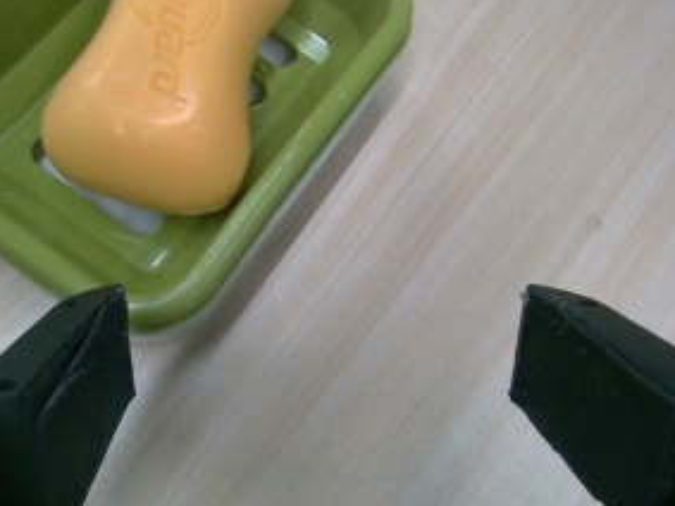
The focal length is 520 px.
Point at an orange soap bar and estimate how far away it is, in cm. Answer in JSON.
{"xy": [146, 130], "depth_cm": 12.0}
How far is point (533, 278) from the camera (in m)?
0.170
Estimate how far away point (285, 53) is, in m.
0.165
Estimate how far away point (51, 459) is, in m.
0.069
